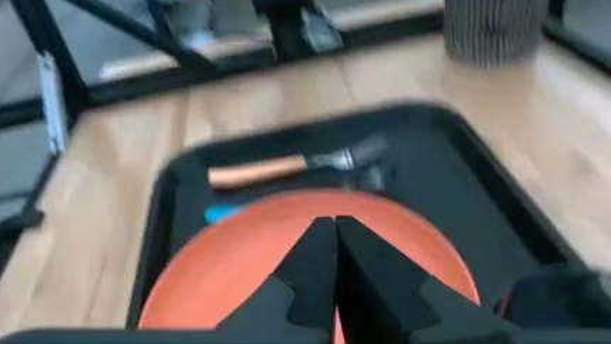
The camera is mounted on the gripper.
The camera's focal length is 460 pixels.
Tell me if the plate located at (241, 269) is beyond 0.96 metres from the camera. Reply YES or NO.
NO
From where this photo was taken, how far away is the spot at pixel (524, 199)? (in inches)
Around 16.1 inches.
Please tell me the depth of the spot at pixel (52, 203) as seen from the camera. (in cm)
About 53.5 centimetres.
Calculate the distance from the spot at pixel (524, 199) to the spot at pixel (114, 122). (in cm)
It's about 55.4 centimetres.
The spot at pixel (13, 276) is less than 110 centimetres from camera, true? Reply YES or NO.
YES
